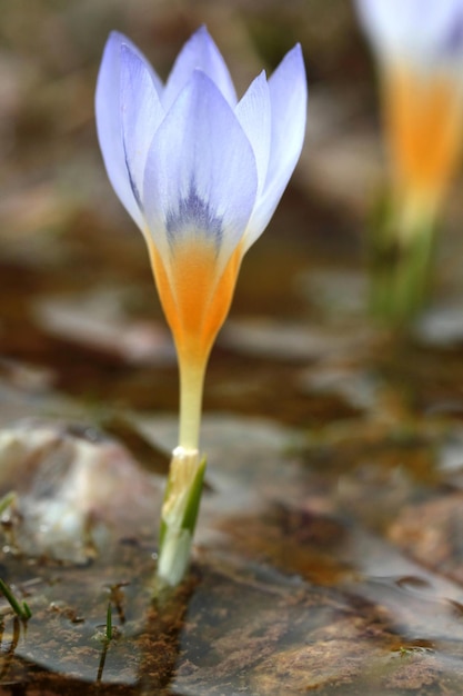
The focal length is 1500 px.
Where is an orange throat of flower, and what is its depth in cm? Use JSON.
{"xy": [194, 295], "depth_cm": 25.5}
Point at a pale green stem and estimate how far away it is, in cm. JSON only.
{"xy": [182, 480], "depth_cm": 25.8}
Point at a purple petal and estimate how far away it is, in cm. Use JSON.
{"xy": [281, 136], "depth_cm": 25.6}
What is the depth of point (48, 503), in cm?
27.1
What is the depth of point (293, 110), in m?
0.254
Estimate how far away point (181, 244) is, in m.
0.249
